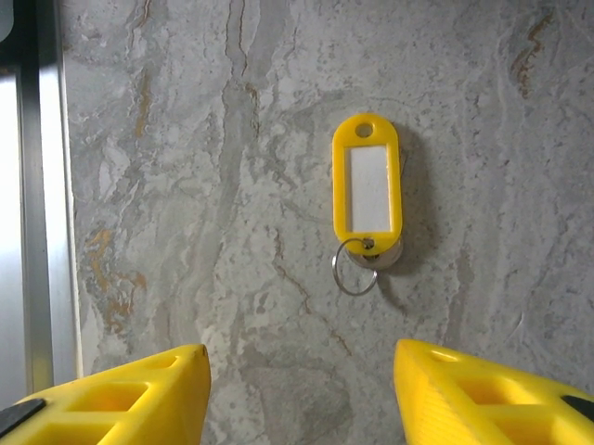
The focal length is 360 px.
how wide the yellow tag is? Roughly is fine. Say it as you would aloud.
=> two centimetres
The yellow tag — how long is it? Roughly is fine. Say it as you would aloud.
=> five centimetres
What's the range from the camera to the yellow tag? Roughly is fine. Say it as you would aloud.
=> twelve centimetres
